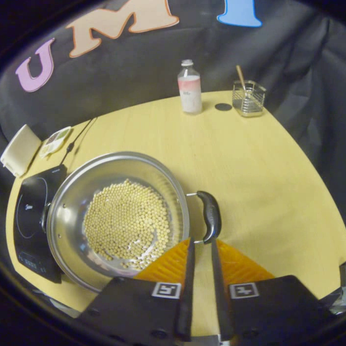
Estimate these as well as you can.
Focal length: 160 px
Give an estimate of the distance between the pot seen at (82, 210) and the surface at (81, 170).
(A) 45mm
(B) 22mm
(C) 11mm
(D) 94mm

D

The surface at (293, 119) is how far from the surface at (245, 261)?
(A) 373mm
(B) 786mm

B

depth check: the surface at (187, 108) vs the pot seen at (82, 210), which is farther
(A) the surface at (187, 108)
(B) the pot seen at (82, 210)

A

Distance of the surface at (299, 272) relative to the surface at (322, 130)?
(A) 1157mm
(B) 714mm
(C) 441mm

B

